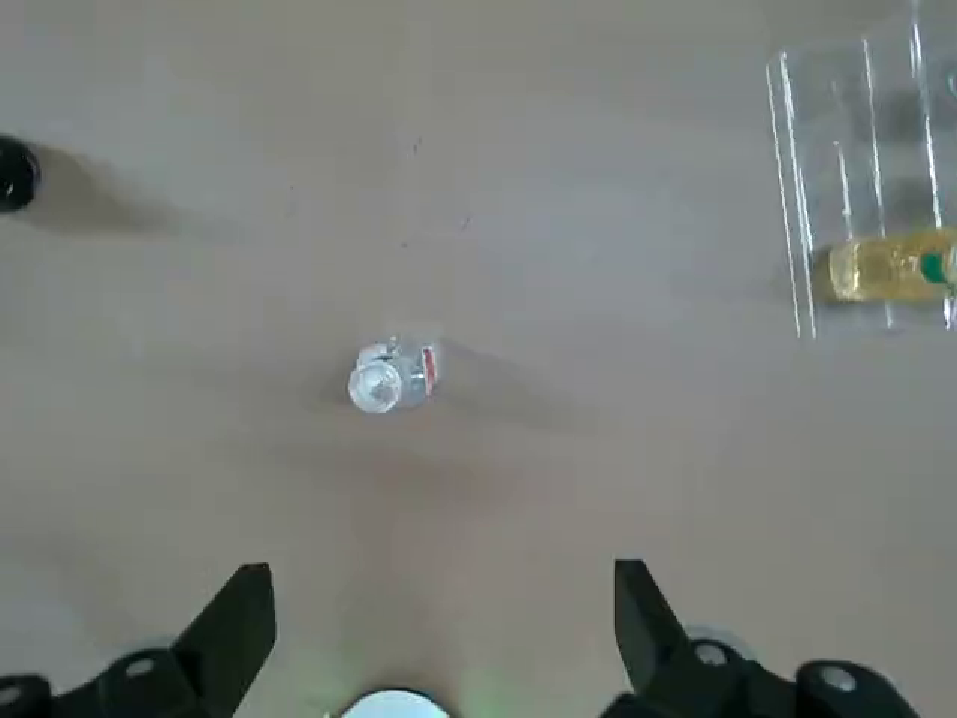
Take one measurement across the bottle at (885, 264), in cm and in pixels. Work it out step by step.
True size ~ 5.8 cm
Endpoints: (885, 238), (885, 299)
Size in the image = 299 - 238 = 61 px
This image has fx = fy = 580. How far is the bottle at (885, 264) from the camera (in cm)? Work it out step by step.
Depth = focal length * true size / size in the image = 580 * 5.8 / 61 = 55.1 cm
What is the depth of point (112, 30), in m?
0.63
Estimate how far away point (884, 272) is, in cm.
54.7
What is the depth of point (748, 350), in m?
0.62
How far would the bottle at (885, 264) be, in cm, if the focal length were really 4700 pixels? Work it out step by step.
Depth = focal length * true size / size in the image = 4700 * 5.8 / 61 = 446.9 cm
